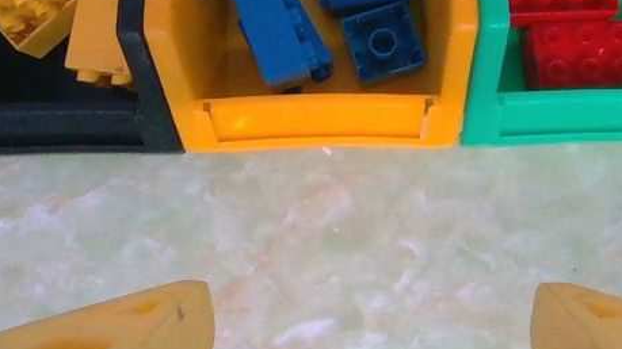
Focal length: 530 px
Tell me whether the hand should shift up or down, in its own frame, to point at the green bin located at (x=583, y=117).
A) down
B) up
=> A
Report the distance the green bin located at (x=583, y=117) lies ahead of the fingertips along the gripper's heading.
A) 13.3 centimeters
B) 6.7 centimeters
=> A
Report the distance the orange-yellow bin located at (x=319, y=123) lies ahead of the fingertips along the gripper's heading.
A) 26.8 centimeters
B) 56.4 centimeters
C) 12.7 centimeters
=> C
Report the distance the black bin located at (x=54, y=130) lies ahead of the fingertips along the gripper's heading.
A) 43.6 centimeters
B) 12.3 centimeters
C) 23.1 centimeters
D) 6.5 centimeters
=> B
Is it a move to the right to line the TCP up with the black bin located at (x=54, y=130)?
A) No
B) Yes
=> A
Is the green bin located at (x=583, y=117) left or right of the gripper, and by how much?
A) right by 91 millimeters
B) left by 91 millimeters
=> A
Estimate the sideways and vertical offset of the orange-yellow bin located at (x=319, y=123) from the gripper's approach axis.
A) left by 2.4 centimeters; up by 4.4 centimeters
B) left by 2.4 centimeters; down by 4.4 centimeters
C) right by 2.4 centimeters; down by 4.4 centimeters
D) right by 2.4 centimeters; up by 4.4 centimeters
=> B
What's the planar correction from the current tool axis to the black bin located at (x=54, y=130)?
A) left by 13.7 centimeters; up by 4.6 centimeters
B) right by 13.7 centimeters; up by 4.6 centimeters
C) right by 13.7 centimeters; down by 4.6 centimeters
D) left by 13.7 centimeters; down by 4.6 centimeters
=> D
